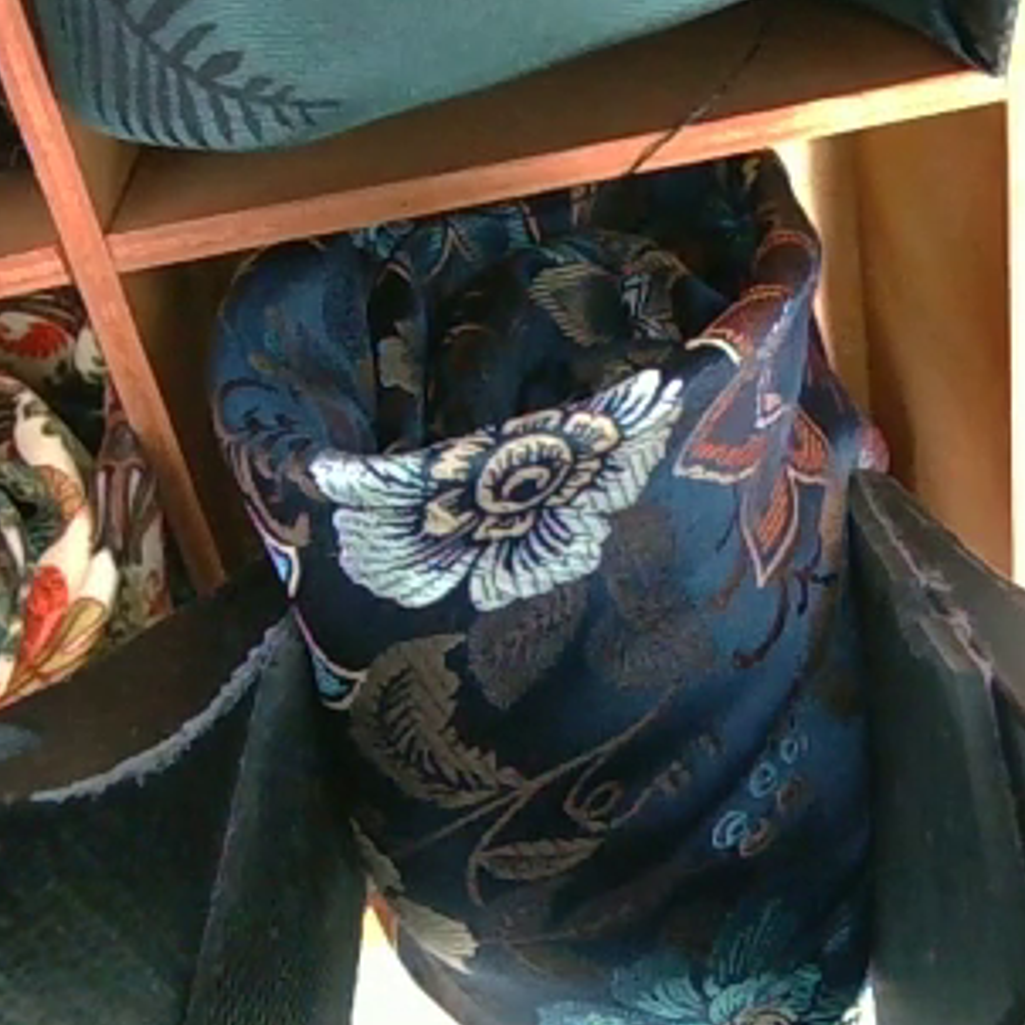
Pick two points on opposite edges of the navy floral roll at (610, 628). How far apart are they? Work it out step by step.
Real span: about 4.6 cm
Opposite edges: (329, 720), (843, 554)
Span in pixels = sqrt((843 - 329)^2 + (720 - 554)^2) = 540 px
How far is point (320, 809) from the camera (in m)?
0.095
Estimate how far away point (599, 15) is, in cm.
8.2
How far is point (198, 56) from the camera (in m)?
0.079
